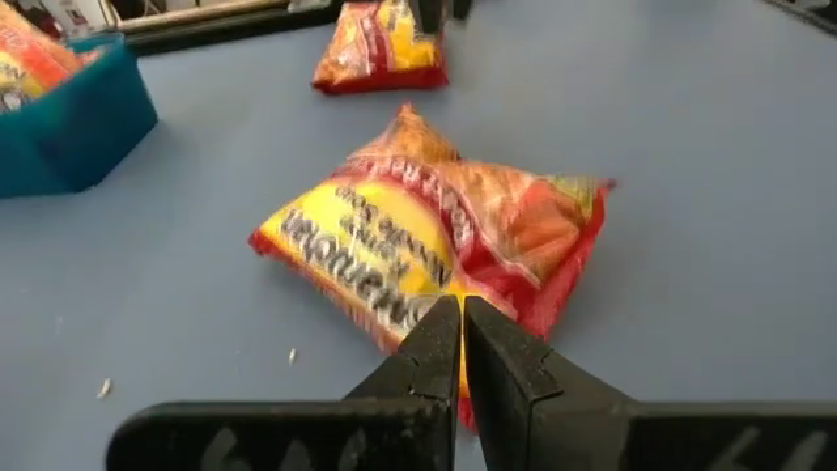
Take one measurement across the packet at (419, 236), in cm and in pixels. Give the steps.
Actual size ≈ 12.2 cm
Edges: (306, 192), (568, 294)
Apparent size = √((568 - 306)² + (294 - 192)²) = 281 px
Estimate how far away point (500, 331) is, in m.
0.083
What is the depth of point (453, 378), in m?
0.066
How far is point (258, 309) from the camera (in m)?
0.205
